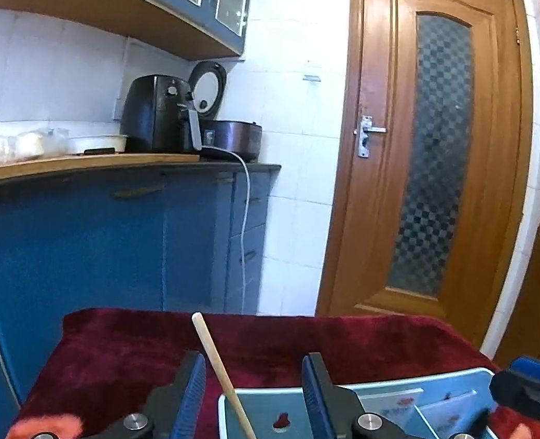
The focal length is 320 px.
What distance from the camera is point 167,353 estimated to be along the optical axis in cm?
32.5

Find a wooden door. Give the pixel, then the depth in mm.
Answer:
(429, 151), 1218 mm

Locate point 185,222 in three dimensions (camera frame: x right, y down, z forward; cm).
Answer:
(-22.8, 0.4, 85.3)

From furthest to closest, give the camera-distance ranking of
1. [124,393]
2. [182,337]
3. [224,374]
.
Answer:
[182,337], [124,393], [224,374]

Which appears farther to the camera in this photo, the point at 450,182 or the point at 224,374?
the point at 450,182

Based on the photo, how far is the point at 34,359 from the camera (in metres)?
0.408

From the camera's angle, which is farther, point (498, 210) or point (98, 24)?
point (498, 210)

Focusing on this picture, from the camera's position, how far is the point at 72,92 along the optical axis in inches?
35.90

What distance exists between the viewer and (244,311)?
141.8cm

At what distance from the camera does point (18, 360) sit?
1.232 ft

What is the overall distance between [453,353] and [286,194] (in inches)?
45.15

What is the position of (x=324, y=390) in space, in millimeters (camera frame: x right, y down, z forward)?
(17, 50, 85)

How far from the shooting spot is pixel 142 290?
0.707 metres

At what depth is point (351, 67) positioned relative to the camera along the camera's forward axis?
1.260m

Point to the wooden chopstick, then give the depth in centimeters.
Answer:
[232, 392], 13.6 centimeters

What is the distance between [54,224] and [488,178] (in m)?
1.484

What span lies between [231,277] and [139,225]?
1.946 feet

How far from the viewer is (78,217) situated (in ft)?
1.640

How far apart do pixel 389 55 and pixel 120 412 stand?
1.475 m
